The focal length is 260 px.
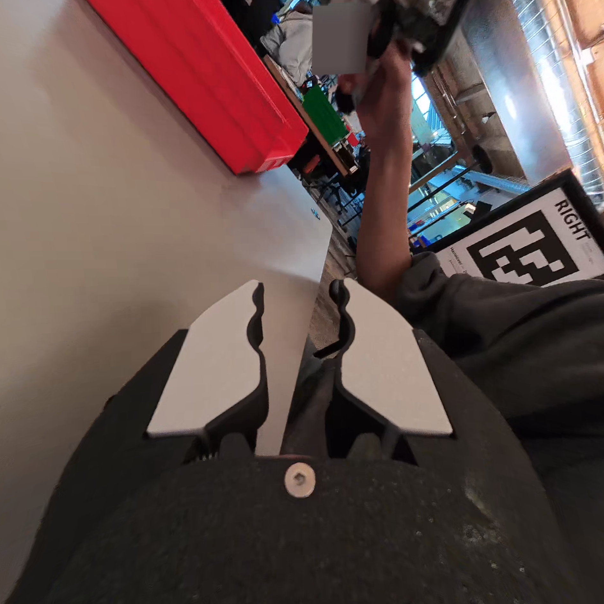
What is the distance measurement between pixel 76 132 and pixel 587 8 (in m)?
4.780

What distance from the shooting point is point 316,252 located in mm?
497

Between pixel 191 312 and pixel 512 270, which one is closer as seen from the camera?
pixel 191 312

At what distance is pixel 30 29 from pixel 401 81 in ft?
1.203

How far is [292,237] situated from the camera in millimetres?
442

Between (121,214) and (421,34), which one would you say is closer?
(121,214)

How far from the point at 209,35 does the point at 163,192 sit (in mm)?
208

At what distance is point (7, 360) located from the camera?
113 millimetres

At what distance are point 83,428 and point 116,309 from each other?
0.224ft

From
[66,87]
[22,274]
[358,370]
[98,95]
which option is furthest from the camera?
[98,95]

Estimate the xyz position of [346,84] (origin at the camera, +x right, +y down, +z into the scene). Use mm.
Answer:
(61, -293, 345)

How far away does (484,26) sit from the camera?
111.92 inches

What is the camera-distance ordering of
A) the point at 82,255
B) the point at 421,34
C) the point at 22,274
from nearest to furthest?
1. the point at 22,274
2. the point at 82,255
3. the point at 421,34

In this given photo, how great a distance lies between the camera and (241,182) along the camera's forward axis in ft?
1.298

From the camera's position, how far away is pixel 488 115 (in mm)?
4738

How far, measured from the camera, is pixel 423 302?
0.403 metres

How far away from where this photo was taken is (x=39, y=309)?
131 mm

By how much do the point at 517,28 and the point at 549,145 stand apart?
4.462 ft

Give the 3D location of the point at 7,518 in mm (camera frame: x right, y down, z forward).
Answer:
(-106, 78, 94)

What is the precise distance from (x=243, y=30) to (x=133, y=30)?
202.9 centimetres

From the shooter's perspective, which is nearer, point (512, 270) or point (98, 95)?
point (98, 95)

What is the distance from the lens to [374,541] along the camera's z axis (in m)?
0.042

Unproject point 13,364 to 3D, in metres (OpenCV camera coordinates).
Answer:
(-0.127, 0.027, 0.115)
